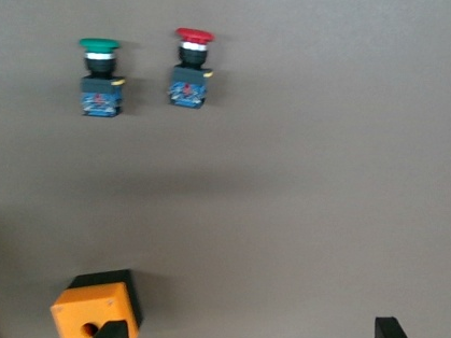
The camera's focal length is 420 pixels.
Q: A tool is carried from the green button near (x=101, y=74) straight over to the red button near (x=193, y=70). Does it head left or right in the picture?
A: right
Q: To help someone find the red button near (x=193, y=70), should I tell them to look right of the green button near (x=101, y=74) in the image?
A: yes
